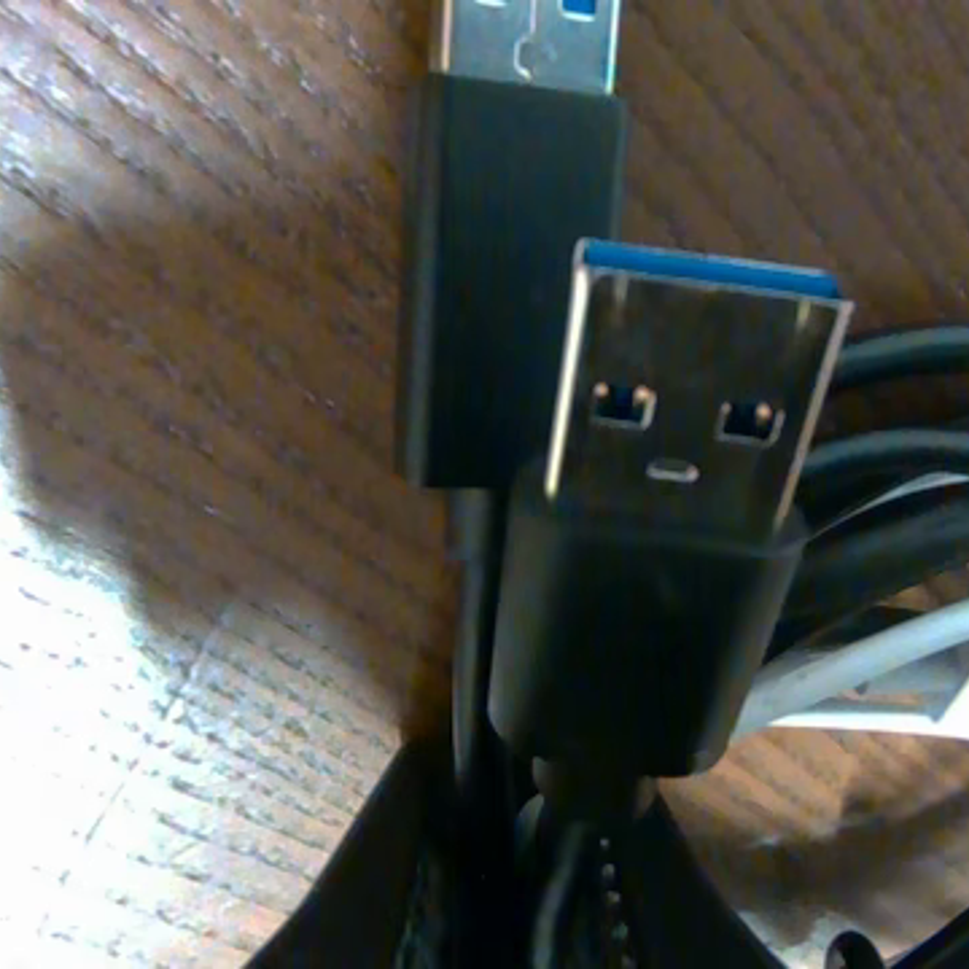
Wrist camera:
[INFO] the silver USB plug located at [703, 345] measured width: 1.6 centimetres
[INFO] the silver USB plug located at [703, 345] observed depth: 5.2 centimetres
